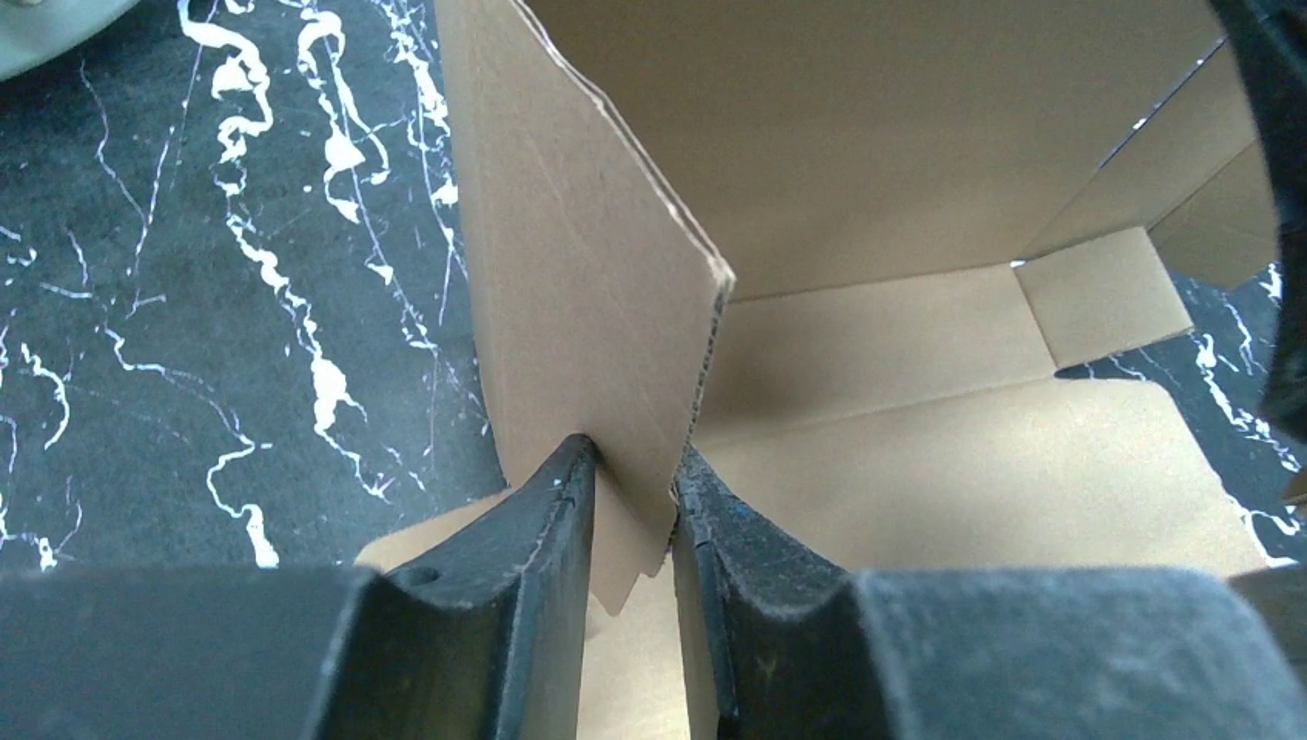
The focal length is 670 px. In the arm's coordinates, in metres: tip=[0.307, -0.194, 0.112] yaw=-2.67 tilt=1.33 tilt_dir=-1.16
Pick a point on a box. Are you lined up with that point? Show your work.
Box: pixel (814, 201)
Where the gripper would land, going straight down: (630, 455)
Error right in the image ≈ 0.069 m
Error up in the image ≈ 0.104 m
Image right, in the arm's axes = (cos(yaw), sin(yaw)) = (cos(-2.67), sin(-2.67)) = (-0.891, -0.454)
Image up, in the arm's axes = (-sin(yaw), cos(yaw)) = (0.454, -0.891)
Move = error right * image right + error up * image up = 0.069 * (-0.891, -0.454) + 0.104 * (0.454, -0.891) = (-0.014, -0.124) m
Goal = tip + move = (0.307, -0.194) + (-0.014, -0.124) = (0.293, -0.318) m
Distance to move = sqrt((-0.014)^2 + (-0.124)^2) = 0.125 m
Lined up (within 0.02 m)? 0.125 >= 0.02, so no
